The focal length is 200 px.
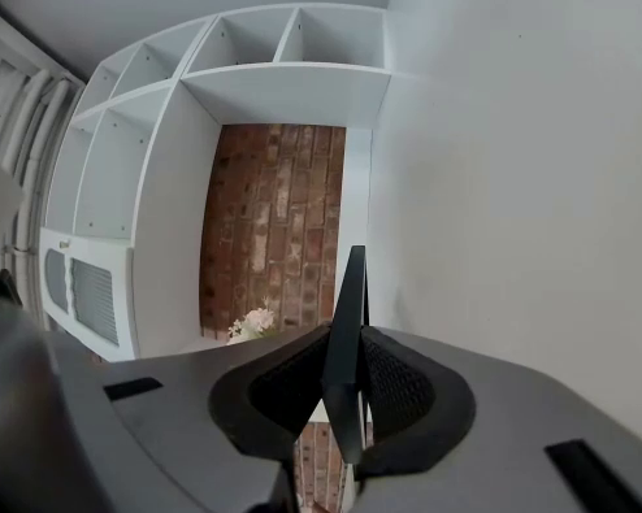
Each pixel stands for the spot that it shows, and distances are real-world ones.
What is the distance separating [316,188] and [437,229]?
0.514 meters

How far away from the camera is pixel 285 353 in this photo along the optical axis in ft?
0.263

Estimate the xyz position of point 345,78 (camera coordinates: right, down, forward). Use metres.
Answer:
(0.042, -0.386, 0.328)

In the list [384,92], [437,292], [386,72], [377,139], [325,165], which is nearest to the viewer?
[437,292]

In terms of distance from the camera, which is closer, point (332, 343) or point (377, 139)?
point (332, 343)

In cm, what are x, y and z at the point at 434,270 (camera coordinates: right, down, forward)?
(10.9, 1.6, 17.3)

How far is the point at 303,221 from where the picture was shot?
0.634m

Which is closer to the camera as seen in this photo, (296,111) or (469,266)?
(469,266)

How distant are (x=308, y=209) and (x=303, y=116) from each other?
0.947ft

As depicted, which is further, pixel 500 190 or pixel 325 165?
pixel 325 165

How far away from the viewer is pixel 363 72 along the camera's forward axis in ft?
0.990

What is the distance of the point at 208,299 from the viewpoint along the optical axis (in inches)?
26.35

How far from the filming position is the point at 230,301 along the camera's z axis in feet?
2.180

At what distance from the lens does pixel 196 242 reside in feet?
1.871

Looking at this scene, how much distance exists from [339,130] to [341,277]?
50.6 cm

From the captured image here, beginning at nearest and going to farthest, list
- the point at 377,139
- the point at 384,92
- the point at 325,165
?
1. the point at 384,92
2. the point at 377,139
3. the point at 325,165

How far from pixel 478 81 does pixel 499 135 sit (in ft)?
0.189

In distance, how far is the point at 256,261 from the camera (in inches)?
25.65

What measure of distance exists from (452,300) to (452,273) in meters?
0.023

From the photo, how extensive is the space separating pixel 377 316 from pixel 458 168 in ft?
1.006

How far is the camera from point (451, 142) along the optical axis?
13.7 cm

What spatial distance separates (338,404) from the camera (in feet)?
0.287

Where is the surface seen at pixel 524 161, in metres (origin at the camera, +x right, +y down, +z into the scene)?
(0.112, -0.050, 0.067)
